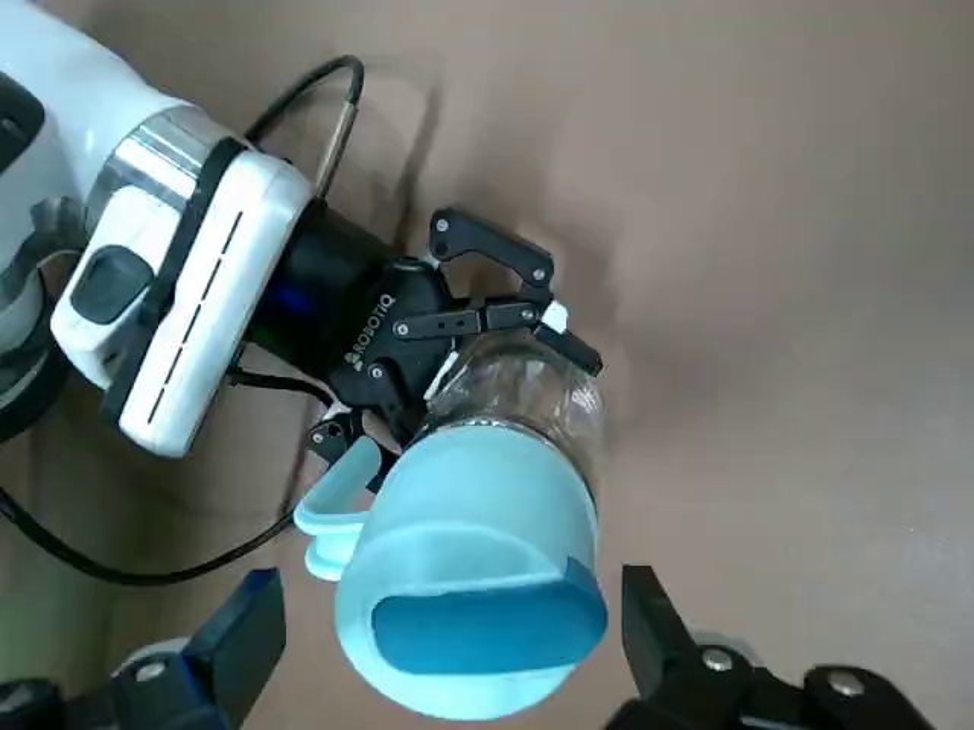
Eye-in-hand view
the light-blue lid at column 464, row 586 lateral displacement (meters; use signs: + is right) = 0.003
